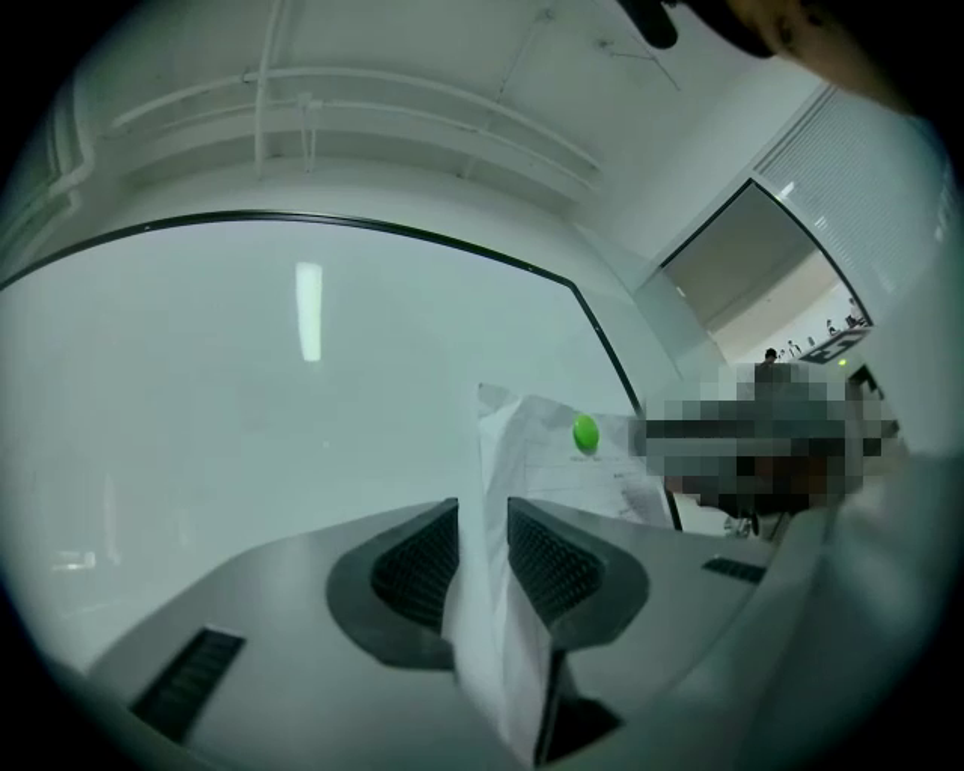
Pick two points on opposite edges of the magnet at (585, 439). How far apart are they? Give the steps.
Actual size ~ 3.4 cm
Edge pixels: (585, 414), (585, 454)
Apparent size = 454 - 414 = 40 px
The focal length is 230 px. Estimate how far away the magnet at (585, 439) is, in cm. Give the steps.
Distance from the camera = focal length * actual size / apparent size = 230 * 3.4 / 40 = 19.6 cm
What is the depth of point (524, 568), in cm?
8.5
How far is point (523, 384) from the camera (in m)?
0.173
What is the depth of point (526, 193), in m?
1.561
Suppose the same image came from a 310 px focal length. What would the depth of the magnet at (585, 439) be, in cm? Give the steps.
Distance from the camera = focal length * actual size / apparent size = 310 * 3.4 / 40 = 26.4 cm
